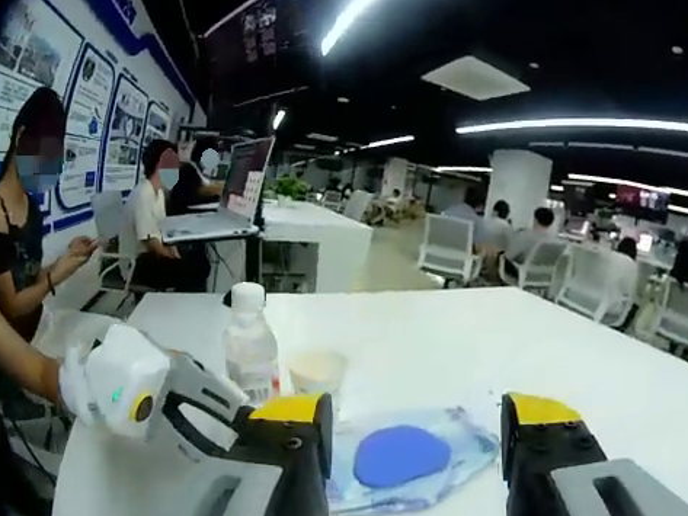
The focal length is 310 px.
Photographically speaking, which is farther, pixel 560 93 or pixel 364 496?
pixel 560 93

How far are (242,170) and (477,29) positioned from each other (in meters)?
2.566

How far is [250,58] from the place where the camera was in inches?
30.53

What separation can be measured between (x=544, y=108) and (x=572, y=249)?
2.195 m

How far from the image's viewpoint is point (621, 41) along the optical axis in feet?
4.008

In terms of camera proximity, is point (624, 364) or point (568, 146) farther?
point (568, 146)

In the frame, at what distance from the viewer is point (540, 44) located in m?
1.862

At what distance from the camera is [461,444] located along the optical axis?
0.307 metres

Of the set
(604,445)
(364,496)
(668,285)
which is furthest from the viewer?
(668,285)

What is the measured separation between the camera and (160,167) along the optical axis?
1.624 m

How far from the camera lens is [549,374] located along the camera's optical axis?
494 mm

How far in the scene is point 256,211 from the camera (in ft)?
2.689

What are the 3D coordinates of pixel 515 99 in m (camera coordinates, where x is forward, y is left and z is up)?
(3.151, -2.101, 2.082)

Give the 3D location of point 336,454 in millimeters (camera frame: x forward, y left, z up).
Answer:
(294, 18, -215)

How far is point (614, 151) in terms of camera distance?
305.3cm

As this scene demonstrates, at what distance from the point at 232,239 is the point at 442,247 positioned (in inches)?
91.26

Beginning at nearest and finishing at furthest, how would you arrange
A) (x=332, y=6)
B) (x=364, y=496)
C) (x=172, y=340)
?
1. (x=364, y=496)
2. (x=172, y=340)
3. (x=332, y=6)

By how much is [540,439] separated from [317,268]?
2176 mm

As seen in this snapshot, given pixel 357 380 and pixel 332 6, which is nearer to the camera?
pixel 357 380

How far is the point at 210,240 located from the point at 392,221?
175.42 inches

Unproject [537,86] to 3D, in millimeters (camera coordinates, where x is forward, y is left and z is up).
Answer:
(2610, -2084, 1999)

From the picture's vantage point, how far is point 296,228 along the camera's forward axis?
83.50 inches

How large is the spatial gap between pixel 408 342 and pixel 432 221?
2.322 meters
